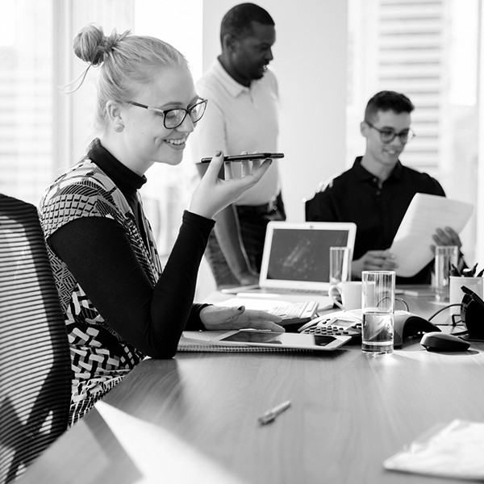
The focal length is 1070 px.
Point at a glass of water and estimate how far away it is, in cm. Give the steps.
Pixel: (377, 311)
Endpoints: (377, 355), (378, 270)
Apparent span = √((378 - 377)² + (355 - 270)²) = 85 px
Physical span ≈ 14.3 cm
Distance = focal length × physical span / apparent span = 1070 × 14.3 / 85 = 180.0 cm
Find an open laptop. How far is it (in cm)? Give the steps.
Pixel: (298, 260)
Endpoints: (238, 294), (354, 223)
Apparent span = √((354 - 238)² + (294 - 223)²) = 136 px
Physical span ≈ 36.1 cm
Distance = focal length × physical span / apparent span = 1070 × 36.1 / 136 = 284.0 cm
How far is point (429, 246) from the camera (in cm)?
284.6
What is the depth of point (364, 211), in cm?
329.3
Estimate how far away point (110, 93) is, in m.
1.969
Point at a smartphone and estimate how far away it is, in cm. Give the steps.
Pixel: (246, 157)
Endpoints: (200, 160), (283, 155)
Apparent span = √((283 - 200)² + (160 - 155)²) = 83 px
Physical span ≈ 14.9 cm
Distance = focal length × physical span / apparent span = 1070 × 14.9 / 83 = 192.1 cm
